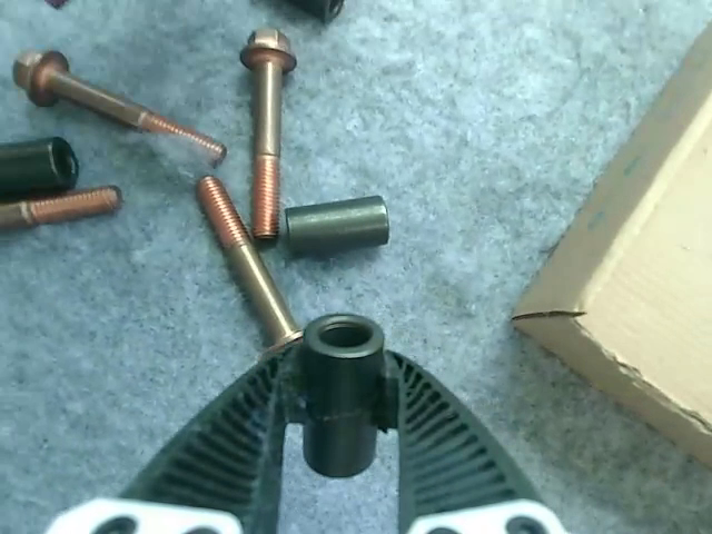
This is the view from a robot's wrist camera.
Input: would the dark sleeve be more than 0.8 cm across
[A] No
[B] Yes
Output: B
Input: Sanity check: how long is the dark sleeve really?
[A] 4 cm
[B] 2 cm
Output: A
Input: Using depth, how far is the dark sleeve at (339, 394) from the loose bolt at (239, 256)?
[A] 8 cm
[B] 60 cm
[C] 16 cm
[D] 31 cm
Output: A
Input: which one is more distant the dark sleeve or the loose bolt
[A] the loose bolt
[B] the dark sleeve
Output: A
